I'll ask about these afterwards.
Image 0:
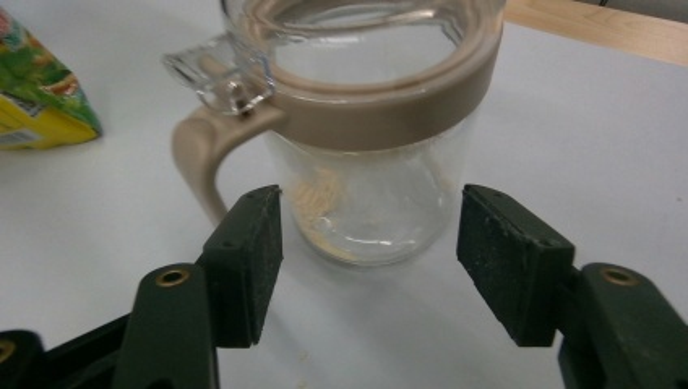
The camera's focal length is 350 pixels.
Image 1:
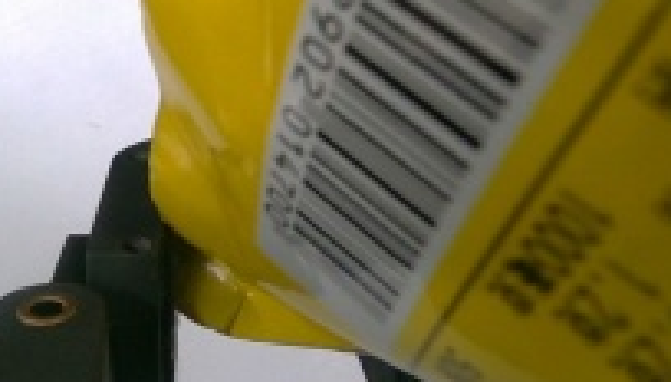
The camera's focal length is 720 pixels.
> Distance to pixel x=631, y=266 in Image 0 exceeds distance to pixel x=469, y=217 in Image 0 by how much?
0.057 m
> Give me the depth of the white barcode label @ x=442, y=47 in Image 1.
0.046 m
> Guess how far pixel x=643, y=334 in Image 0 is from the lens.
0.052 m
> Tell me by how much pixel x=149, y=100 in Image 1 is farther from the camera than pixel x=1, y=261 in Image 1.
0.051 m
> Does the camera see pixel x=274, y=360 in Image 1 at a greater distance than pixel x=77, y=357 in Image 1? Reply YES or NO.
YES
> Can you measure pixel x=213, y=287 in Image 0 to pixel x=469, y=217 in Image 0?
0.063 m
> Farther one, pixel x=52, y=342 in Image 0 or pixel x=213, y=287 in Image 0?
Pixel x=52, y=342 in Image 0
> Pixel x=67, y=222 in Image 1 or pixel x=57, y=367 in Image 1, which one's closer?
Pixel x=57, y=367 in Image 1
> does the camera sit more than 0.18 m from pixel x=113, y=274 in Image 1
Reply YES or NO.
NO
